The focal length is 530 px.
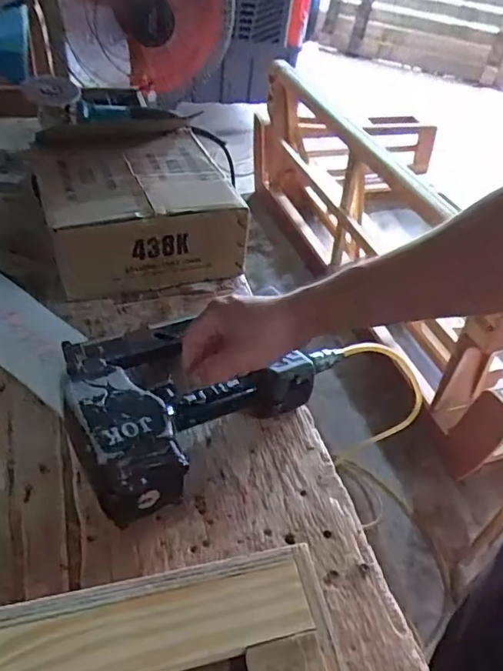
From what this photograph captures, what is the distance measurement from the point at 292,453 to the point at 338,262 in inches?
56.91

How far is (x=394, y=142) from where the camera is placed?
255.7cm

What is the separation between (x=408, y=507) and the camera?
4.515 ft

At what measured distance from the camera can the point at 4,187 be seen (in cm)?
83.9

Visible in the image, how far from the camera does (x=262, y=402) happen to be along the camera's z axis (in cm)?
53.6

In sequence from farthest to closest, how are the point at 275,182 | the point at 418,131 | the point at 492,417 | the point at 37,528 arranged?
the point at 418,131 > the point at 275,182 > the point at 492,417 > the point at 37,528

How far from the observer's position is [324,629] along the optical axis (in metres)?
0.335

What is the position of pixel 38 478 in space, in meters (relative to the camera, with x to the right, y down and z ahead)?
(-0.196, 0.132, 0.489)

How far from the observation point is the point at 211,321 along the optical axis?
44.6 centimetres

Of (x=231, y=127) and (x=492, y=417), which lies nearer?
(x=492, y=417)

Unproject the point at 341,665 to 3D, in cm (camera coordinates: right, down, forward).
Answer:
(5.4, 20.0, 32.2)

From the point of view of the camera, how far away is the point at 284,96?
2041mm

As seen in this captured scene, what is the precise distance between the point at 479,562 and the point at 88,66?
1.546 m

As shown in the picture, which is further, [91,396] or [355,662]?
[91,396]

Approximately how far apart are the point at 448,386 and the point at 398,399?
0.141m

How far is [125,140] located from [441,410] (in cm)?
108.6

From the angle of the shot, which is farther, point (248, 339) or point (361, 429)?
point (361, 429)

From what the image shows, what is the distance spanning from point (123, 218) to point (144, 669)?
45.1 centimetres

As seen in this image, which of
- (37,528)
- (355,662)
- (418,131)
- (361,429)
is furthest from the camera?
(418,131)

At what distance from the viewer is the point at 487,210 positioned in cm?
37.3

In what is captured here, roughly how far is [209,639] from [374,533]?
3.529ft

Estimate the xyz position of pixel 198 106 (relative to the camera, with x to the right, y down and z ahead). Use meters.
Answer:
(-0.258, -1.121, 2.597)

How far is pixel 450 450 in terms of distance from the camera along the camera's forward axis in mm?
1379
